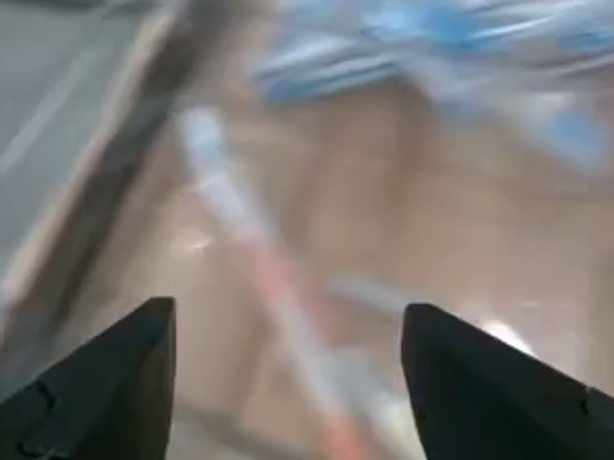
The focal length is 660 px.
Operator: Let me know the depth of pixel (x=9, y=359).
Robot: 273 millimeters
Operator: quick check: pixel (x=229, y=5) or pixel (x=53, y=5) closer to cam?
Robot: Pixel (x=229, y=5)
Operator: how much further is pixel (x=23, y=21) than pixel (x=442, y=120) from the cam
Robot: 1424 millimeters
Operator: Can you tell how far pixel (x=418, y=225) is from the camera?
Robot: 325 millimeters
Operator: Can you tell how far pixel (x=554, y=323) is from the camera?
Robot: 293 millimeters
